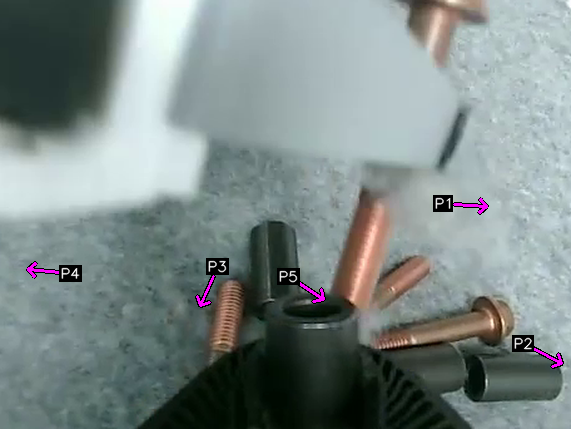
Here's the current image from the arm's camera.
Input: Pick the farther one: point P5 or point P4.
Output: Point P4.
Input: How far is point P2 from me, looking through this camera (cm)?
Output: ~22 centimetres.
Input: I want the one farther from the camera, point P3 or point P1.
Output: Point P1.
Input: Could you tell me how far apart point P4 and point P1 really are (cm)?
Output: ~20 centimetres.
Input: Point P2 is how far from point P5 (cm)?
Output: ~15 centimetres.
